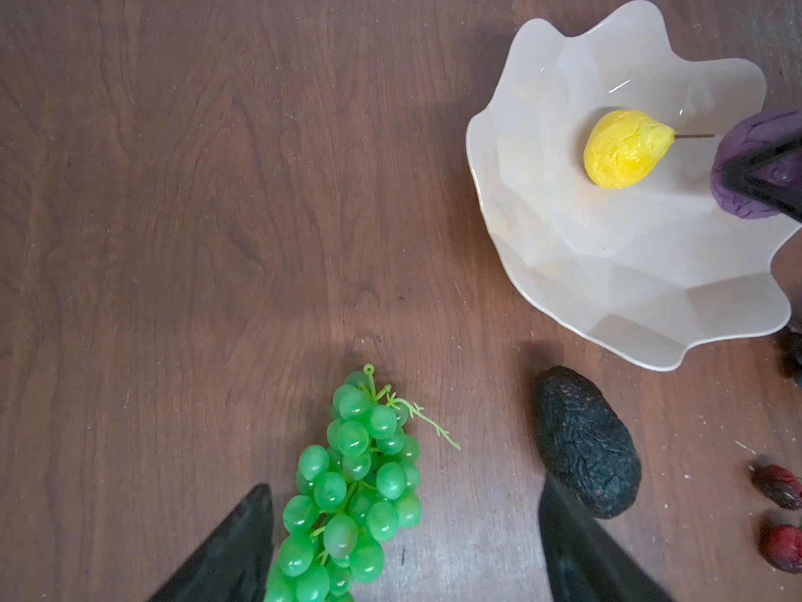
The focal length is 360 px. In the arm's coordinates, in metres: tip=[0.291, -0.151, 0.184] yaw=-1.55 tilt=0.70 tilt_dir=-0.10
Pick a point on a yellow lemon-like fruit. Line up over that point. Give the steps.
Yellow lemon-like fruit: pixel (629, 140)
Where the gripper would land: (383, 435)
Error right in the image: about 0.180 m
Error up in the image: about 0.190 m
Image right, in the arm's axes = (cos(yaw), sin(yaw)) = (cos(-1.55), sin(-1.55)) = (0.021, -1.000)
Image up, in the arm's axes = (-sin(yaw), cos(yaw)) = (1.000, 0.021)
Move = error right * image right + error up * image up = 0.180 * (0.021, -1.000) + 0.190 * (1.000, 0.021) = (0.194, -0.176) m
New position = tip + move = (0.291, -0.151) + (0.194, -0.176) = (0.485, -0.327) m
Length of the move = sqrt(0.194^2 + (-0.176)^2) = 0.262 m
Lined up to begin with (within 0.02 m)? 0.262 >= 0.02, so no
